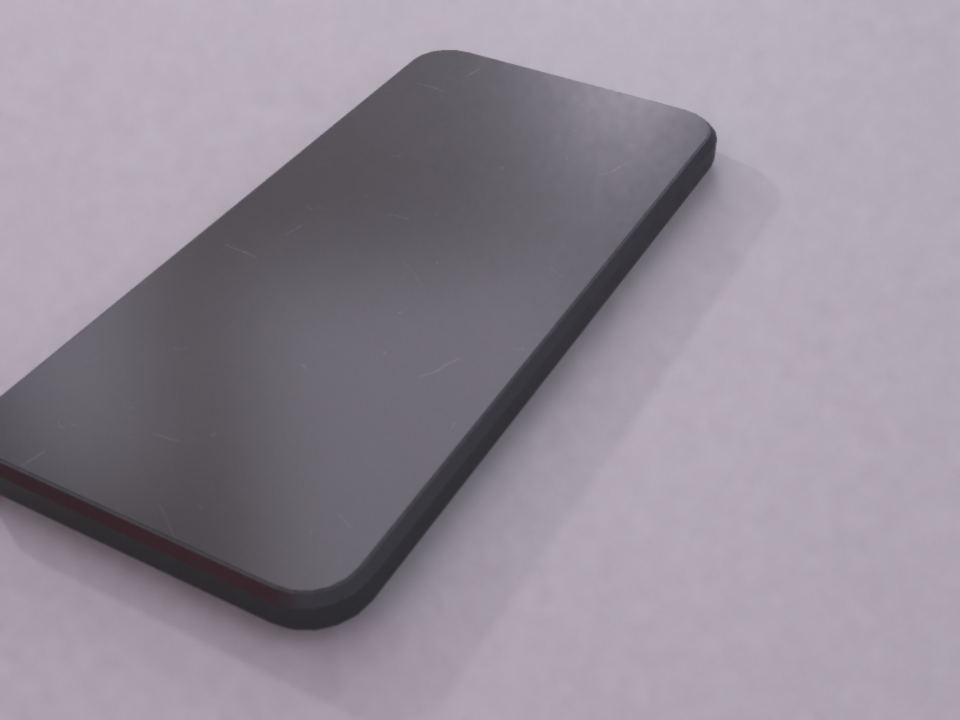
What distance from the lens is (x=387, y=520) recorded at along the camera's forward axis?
0.21 metres

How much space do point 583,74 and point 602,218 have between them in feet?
0.24

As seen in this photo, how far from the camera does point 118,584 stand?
0.21m

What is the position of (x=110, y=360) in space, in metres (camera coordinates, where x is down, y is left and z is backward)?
(0.000, 0.065, -0.236)

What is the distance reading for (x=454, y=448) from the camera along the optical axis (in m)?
0.22

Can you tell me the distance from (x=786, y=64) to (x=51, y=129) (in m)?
0.18

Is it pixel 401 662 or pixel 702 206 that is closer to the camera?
pixel 401 662

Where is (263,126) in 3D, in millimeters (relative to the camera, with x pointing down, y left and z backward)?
(-54, 50, -311)

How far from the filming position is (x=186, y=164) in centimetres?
29.9

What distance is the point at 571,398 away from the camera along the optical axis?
0.789 feet

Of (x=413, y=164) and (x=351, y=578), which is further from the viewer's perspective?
(x=413, y=164)

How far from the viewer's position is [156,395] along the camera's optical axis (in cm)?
22.9

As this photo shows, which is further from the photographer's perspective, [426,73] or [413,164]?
[426,73]

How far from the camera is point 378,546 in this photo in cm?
20.3

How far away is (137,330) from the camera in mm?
242

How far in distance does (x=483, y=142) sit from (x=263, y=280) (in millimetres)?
64

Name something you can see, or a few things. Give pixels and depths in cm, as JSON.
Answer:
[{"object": "phone", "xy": [350, 335], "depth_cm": 24.1}]

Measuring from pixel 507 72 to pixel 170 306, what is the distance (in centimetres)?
10.8
